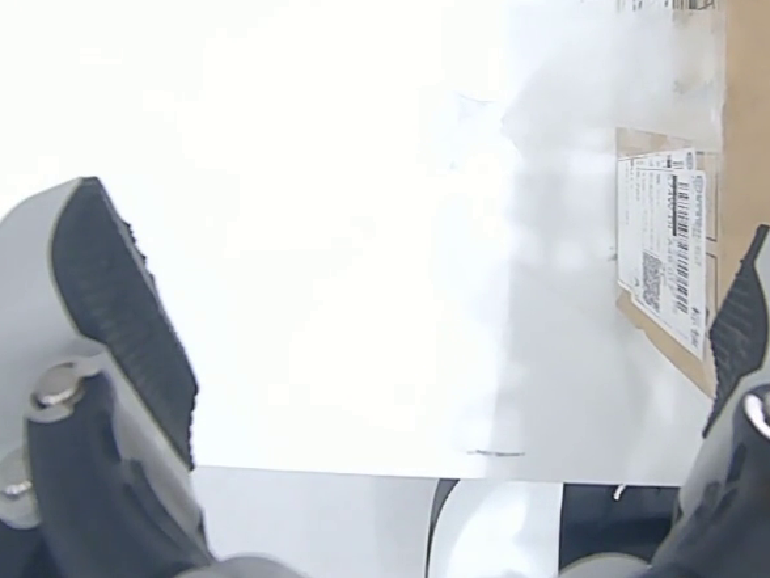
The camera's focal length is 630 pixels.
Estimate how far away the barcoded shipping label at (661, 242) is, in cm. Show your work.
Real size: about 8.2 cm
Edge pixels: (661, 154), (661, 327)
Size in the image = 327 - 154 = 173 px
Distance = focal length * real size / size in the image = 630 * 8.2 / 173 = 29.9 cm
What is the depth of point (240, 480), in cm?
103.2
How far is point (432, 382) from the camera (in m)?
0.40
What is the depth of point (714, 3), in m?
0.23
